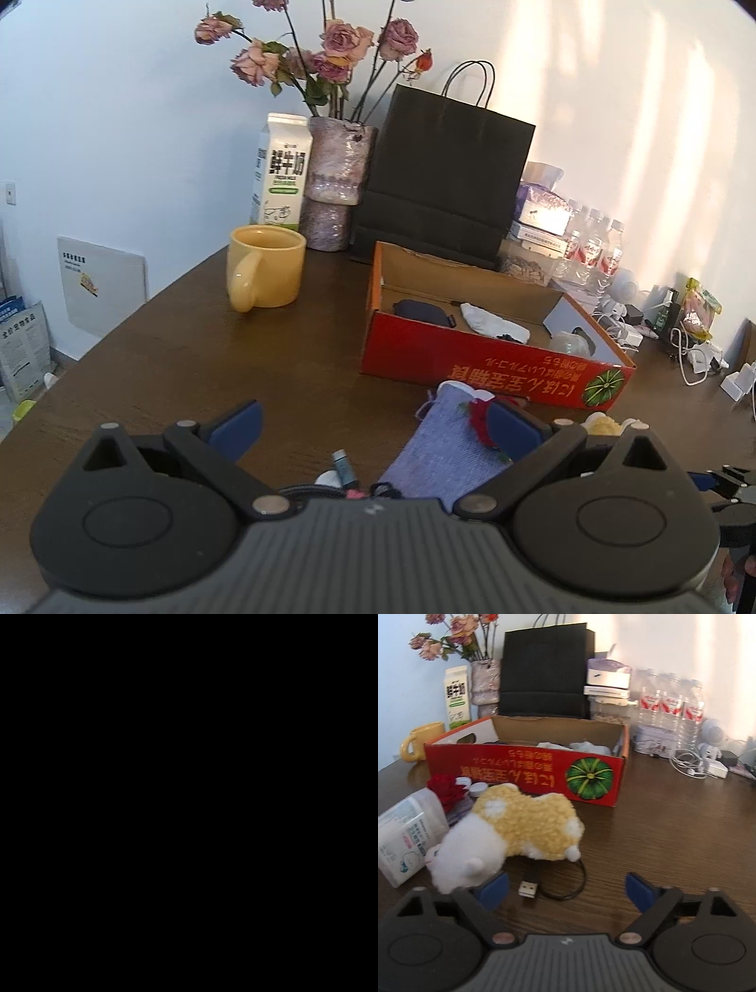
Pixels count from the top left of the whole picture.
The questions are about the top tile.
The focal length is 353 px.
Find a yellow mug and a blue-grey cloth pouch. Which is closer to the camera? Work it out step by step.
Yellow mug: pixel (266, 266), depth ≈ 38.4 cm
Blue-grey cloth pouch: pixel (448, 461), depth ≈ 25.4 cm
Compare the depths: 25.4 < 38.4
Answer: blue-grey cloth pouch
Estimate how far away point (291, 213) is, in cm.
56.7
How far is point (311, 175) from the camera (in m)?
0.564
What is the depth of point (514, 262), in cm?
61.1
